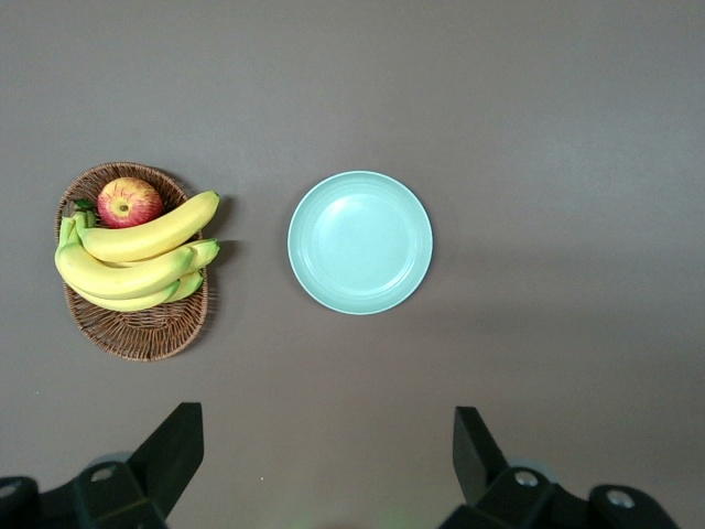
(1) Find the depth of the pale mint-green plate at [359, 241].
A. 16.5 cm
B. 31.8 cm
C. 61.0 cm
Solution: C. 61.0 cm
(2) In this picture, how far from the camera is pixel [402, 224]?
A. 28.6 cm
B. 6.4 cm
C. 13.5 cm
D. 60.4 cm
Solution: D. 60.4 cm
(3) Depth to the brown wicker basket at [142, 330], please.
A. 208.2 cm
B. 34.7 cm
C. 114.6 cm
D. 63.0 cm
Solution: D. 63.0 cm
(4) From this vantage point, how far off is pixel [548, 317]?
A. 44.4 cm
B. 62.4 cm
C. 31.6 cm
Solution: B. 62.4 cm
(5) Could you work out the distance between the brown wicker basket at [142, 330] and the pale mint-green plate at [359, 241]?
A. 17.8 cm
B. 34.7 cm
Solution: B. 34.7 cm
